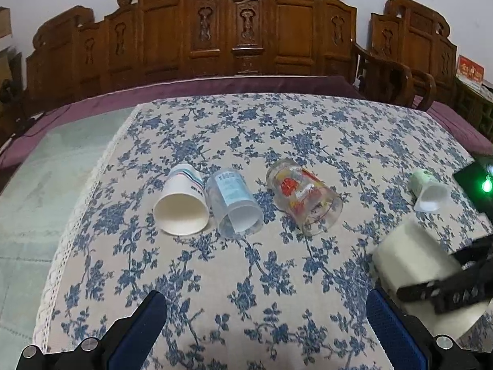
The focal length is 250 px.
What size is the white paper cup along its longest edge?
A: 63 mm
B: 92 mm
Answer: B
